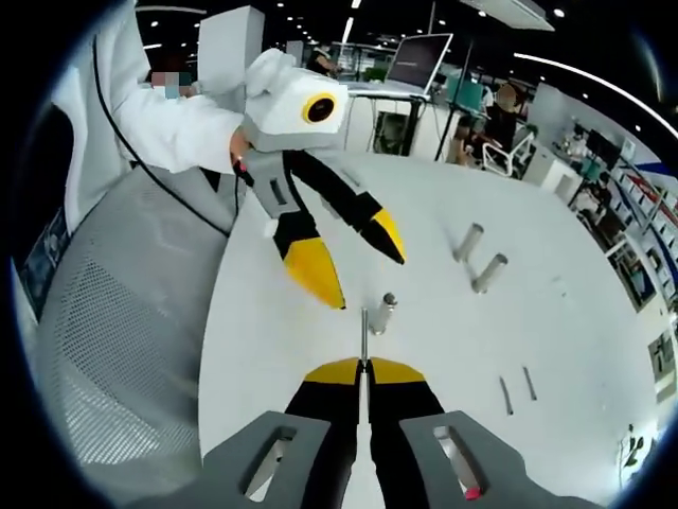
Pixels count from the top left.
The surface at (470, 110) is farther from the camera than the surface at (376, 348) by 110 cm.
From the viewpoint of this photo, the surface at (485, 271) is 26 cm away.
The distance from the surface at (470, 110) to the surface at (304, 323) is 193 cm.
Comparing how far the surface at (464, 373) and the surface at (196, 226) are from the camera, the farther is the surface at (196, 226).
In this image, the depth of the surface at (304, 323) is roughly 23 cm.
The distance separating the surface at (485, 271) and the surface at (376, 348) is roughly 18 cm.
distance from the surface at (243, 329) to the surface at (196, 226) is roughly 16 cm
